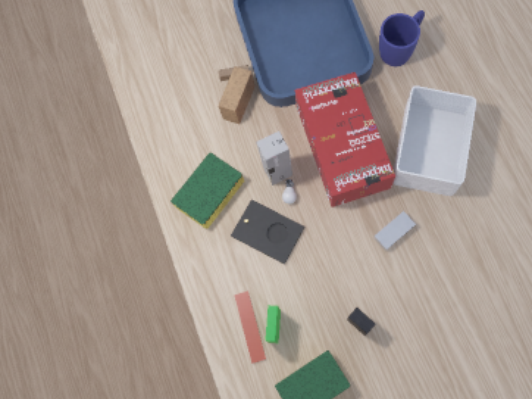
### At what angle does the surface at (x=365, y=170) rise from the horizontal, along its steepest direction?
0 degrees

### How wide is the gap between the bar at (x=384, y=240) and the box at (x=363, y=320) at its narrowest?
11.4 centimetres

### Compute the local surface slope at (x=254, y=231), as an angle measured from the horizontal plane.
0 degrees

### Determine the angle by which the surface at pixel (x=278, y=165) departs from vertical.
0 degrees

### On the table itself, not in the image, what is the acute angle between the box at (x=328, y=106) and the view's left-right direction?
73 degrees

